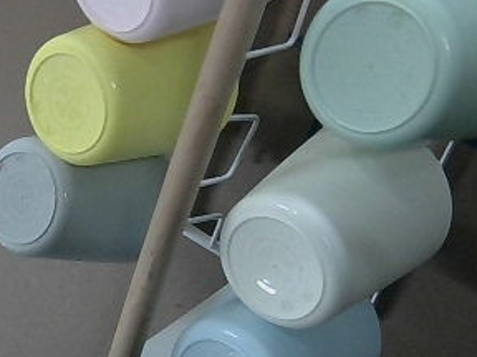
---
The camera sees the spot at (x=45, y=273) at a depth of 578 mm.
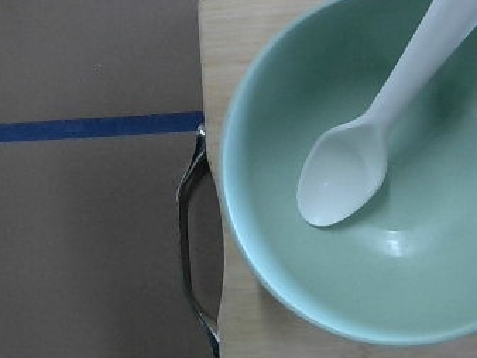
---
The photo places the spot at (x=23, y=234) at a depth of 362 mm.
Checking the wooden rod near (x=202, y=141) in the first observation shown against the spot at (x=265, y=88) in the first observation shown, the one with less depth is the wooden rod near (x=202, y=141) in the first observation shown.
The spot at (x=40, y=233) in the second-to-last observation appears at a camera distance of 352 mm.
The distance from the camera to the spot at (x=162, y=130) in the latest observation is 348 mm.
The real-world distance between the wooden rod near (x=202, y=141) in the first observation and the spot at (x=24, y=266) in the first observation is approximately 347 mm.
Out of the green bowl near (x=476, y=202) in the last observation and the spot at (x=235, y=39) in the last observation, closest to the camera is the green bowl near (x=476, y=202) in the last observation.
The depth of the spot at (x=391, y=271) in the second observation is 282 mm.
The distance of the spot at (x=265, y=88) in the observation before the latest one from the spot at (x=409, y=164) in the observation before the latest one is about 156 mm.
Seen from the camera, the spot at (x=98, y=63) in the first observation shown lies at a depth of 322 mm.
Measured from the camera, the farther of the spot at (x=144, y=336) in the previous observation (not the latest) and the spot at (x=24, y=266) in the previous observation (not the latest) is the spot at (x=24, y=266) in the previous observation (not the latest).
